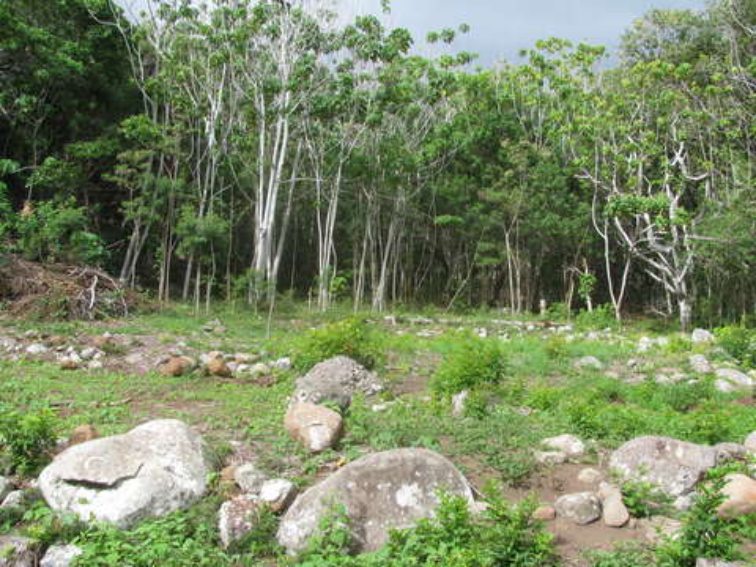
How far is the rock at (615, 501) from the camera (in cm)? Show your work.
Endpoints: (609, 482), (617, 527)
Real size: about 29.4 cm
Apparent size = sqrt((617 - 609)^2 + (527 - 482)^2) = 46 px
Focal length: about 620 px
Depth = focal length * real size / apparent size = 620 * 29.4 / 46 = 396.3 cm
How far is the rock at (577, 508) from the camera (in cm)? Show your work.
Endpoints: (554, 508), (601, 508)
Real size: about 30.4 cm
Apparent size = 601 - 554 = 47 px
Depth = focal length * real size / apparent size = 620 * 30.4 / 47 = 401.0 cm
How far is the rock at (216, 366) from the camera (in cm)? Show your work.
Endpoints: (205, 369), (230, 369)
Real size: about 31.6 cm
Apparent size = 230 - 205 = 25 px
Depth = focal length * real size / apparent size = 620 * 31.6 / 25 = 783.7 cm
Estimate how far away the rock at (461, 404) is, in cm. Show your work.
Endpoints: (462, 390), (456, 415)
Real size: about 26.0 cm
Apparent size = sqrt((462 - 456)^2 + (415 - 390)^2) = 26 px
Depth = focal length * real size / apparent size = 620 * 26.0 / 26 = 620.0 cm
